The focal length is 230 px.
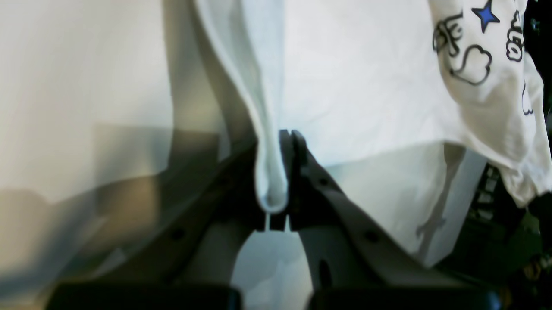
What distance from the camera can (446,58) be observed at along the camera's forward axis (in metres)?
0.21

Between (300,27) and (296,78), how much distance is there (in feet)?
0.08

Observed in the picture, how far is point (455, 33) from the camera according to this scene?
198 mm

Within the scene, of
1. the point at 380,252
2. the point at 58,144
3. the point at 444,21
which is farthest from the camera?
the point at 444,21

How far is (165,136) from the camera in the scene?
0.338ft

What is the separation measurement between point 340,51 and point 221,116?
8.1 cm

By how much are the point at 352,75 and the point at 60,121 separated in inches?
5.65

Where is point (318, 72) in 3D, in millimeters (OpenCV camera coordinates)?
(21, -48, 133)

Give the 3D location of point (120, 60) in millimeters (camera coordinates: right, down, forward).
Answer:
(-59, -36, 87)

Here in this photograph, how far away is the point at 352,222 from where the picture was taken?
6.7 centimetres

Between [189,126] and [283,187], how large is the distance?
52 millimetres

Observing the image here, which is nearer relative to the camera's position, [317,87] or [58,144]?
[58,144]

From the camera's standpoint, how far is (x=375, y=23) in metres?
0.15

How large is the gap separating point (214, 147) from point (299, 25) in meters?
0.08

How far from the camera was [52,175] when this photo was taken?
0.08 meters

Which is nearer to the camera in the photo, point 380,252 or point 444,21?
point 380,252

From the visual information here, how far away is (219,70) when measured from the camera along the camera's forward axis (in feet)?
0.35

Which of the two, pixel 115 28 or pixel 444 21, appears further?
pixel 444 21

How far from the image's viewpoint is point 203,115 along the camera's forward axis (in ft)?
0.36

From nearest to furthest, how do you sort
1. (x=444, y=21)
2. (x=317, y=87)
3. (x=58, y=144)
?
1. (x=58, y=144)
2. (x=317, y=87)
3. (x=444, y=21)

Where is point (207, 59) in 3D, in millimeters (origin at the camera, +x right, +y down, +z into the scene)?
(-33, -44, 104)

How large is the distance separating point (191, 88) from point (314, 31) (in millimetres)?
72

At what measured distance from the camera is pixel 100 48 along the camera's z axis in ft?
0.27
